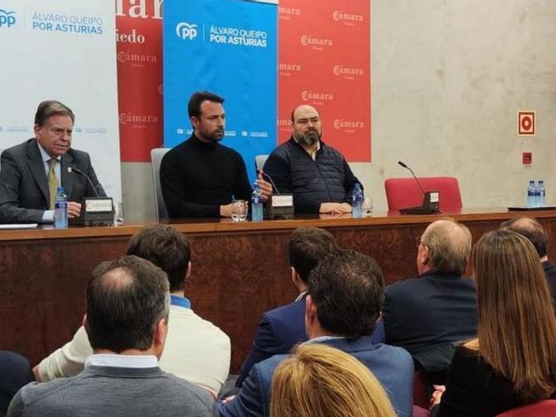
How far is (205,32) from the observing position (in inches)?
231

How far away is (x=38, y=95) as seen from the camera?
5.21 m

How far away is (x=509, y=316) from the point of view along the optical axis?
2.01m

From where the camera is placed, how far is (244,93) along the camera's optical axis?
6104 mm

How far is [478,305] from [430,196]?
290cm

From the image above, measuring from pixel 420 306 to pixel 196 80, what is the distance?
349 centimetres

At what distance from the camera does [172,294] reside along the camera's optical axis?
2.47m

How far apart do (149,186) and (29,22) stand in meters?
1.46

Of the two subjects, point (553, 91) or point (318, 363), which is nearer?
point (318, 363)

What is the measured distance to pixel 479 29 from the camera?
25.4ft

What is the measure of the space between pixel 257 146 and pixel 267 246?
2.21 meters

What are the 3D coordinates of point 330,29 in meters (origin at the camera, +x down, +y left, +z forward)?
(-1.47, -0.43, 6.85)

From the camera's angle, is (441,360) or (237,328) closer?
(441,360)

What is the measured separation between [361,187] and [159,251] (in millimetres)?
3048

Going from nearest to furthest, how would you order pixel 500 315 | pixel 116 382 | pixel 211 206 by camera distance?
pixel 116 382, pixel 500 315, pixel 211 206

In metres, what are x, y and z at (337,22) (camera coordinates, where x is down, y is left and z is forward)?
(-1.54, -0.49, 6.88)

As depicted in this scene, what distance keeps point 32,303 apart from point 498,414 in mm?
2190

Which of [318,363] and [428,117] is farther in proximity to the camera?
[428,117]

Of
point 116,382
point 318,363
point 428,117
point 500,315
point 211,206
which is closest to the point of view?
point 318,363

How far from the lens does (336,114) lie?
6.91m

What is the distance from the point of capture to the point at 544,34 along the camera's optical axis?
26.6ft

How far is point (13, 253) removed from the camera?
3438mm

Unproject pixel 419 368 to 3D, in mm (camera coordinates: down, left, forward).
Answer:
(535, -472, 2771)
